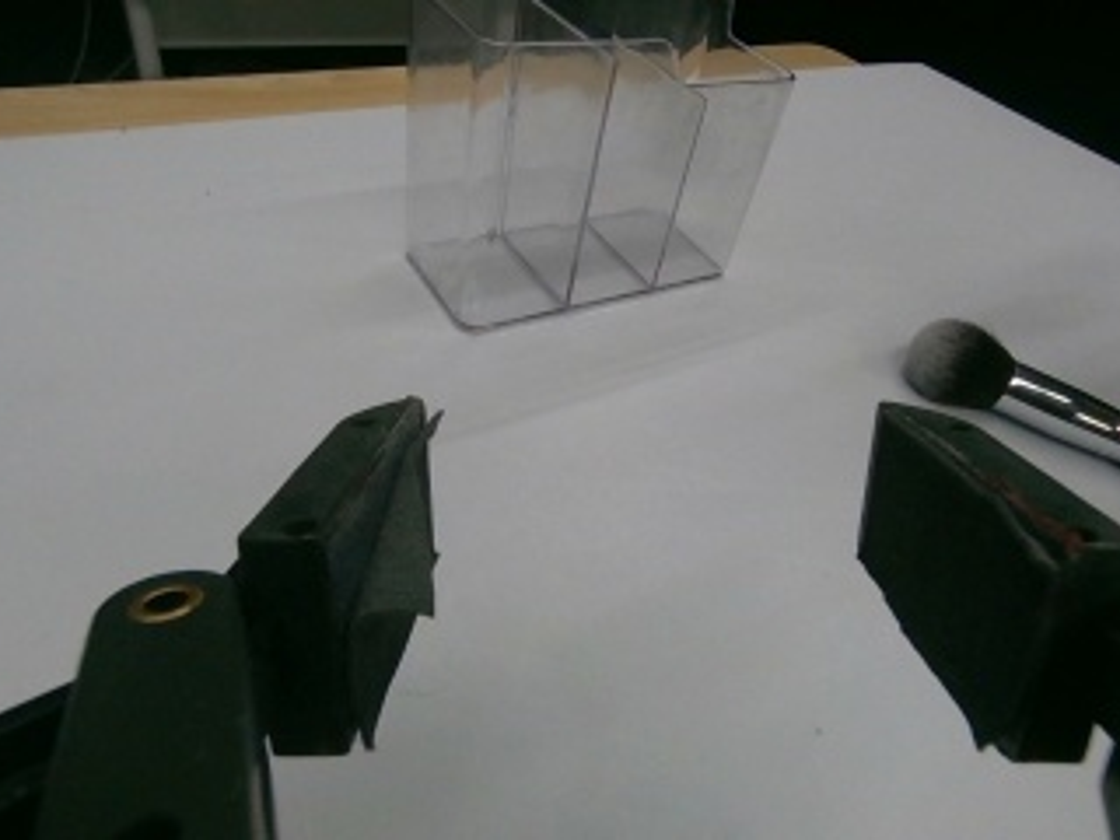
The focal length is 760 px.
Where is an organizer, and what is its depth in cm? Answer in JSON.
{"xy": [596, 110], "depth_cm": 23.5}
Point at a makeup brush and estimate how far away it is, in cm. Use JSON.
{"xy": [964, 372], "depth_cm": 28.5}
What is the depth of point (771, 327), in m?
0.314
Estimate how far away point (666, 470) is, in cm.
24.5
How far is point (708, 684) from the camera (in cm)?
19.3
